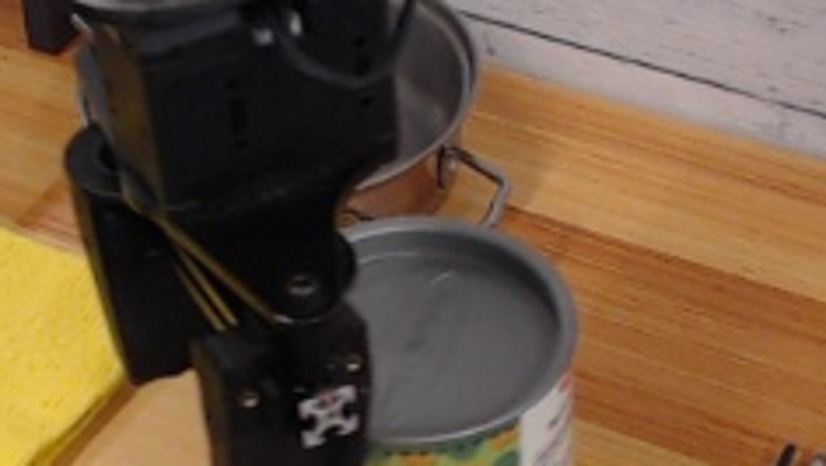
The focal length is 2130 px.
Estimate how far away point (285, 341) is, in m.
0.365
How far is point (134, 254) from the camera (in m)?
0.423
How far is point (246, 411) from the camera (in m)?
0.370
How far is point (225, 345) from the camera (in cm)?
36.6
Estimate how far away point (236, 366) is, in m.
0.363
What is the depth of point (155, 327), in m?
0.436
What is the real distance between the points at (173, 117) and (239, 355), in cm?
4.2
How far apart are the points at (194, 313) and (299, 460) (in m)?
0.059
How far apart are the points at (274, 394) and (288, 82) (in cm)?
5.4
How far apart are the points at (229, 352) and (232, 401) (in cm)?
0.9
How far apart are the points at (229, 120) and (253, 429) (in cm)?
5.4
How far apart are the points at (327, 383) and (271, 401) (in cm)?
1.4
